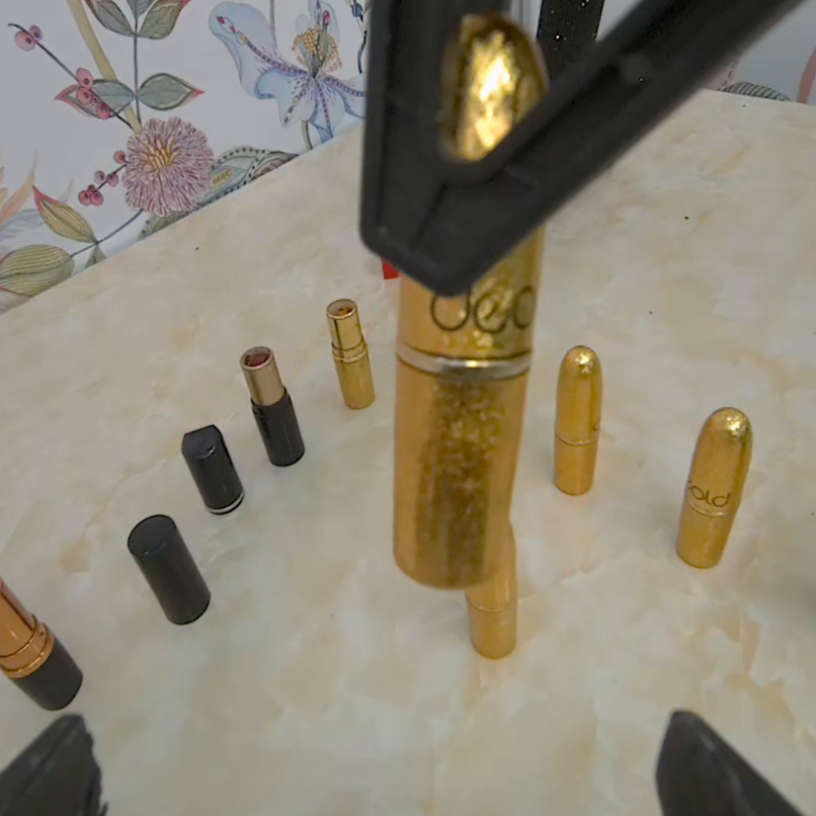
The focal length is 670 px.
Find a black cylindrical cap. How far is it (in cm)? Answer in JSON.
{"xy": [155, 542], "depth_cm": 26.8}
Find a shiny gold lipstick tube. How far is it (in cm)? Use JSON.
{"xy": [721, 455], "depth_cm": 23.9}
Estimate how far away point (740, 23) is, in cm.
5.9
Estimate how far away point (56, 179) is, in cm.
54.3
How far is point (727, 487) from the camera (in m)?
0.24
